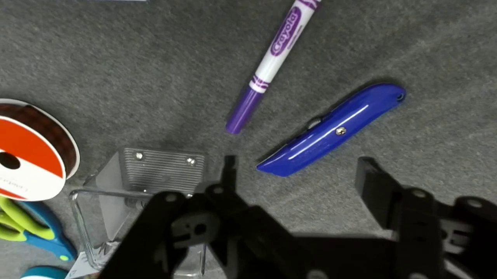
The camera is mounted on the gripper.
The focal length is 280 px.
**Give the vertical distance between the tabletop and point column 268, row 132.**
0mm.

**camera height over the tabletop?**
225mm.

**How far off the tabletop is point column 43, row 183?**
26mm.

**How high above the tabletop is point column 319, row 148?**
16mm.

